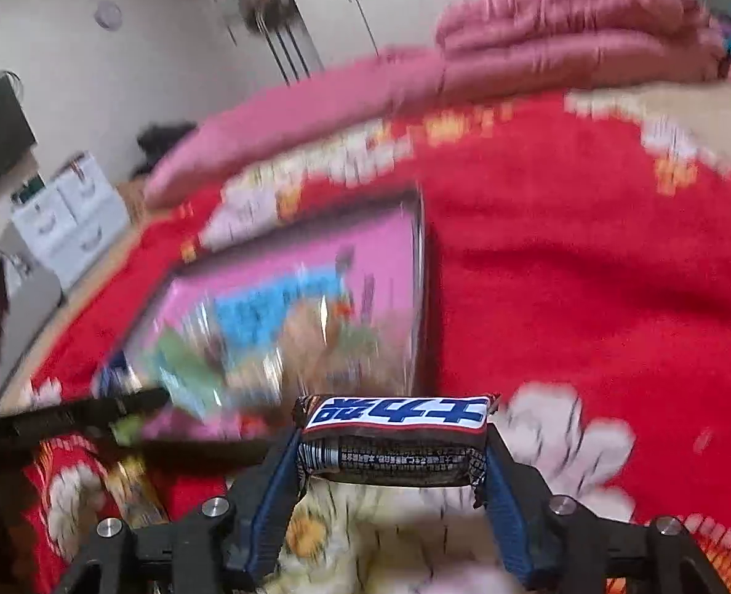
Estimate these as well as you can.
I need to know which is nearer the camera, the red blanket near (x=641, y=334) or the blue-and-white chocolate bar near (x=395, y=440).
the blue-and-white chocolate bar

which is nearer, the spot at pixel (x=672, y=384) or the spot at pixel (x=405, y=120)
the spot at pixel (x=672, y=384)

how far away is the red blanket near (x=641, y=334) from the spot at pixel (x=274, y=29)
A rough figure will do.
approx. 3.56 metres

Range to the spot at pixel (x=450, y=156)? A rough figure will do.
approx. 0.37 metres

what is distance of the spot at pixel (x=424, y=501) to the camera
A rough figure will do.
approx. 0.14 metres

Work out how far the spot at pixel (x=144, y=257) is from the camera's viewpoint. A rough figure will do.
approx. 0.57 metres

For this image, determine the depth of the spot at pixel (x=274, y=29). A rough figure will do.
approx. 2.63 metres

